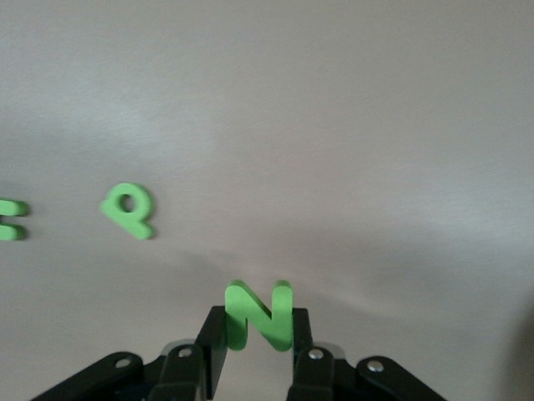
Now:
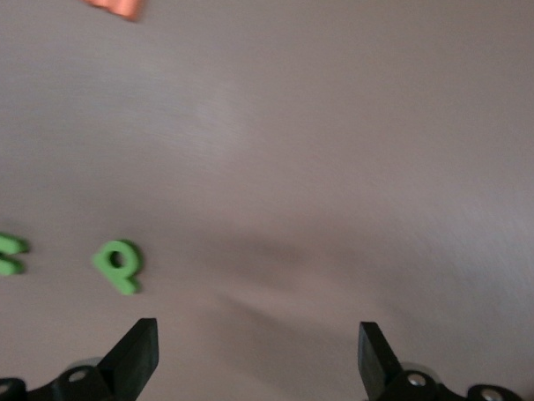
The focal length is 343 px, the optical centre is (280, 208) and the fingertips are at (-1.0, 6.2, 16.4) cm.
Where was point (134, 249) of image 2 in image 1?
[144, 191]
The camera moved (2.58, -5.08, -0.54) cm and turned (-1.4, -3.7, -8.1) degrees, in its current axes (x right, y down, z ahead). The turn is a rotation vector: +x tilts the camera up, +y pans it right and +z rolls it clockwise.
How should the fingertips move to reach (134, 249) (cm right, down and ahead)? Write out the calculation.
Match in image 1: (144, 191)
Lens distortion: small
Corrected for the turn = (144, 191) rotated by (1.4, 3.7, 8.1) degrees = (173, 166)
Shift in y = 166 − 249 = -83 px
Pixels from centre = 166 − 208 = -42 px
Depth = (focal length × move down − pixels from centre × move ahead) / shift = (343 × (-5.08) − (-42) × (-0.54)) / (-83) = (-1742.44 − 22.68) / (-83) = -1765.12 / (-83) = 21.3 cm
Right of the camera = (x − centre x) × depth / focal length = (134 − 280) × 21.3 / 343 = -9.1 cm
Down from the camera = (y − centre y) × depth / focal length = (249 − 208) × 21.3 / 343 = 2.5 cm
From the fingertips = (right, down, depth) − fingertips = (-9.1, 2.5, 21.3) − (-1.0, 6.2, 16.4) = (-8.1, -3.7, 4.9) cm
Between the fingers? no
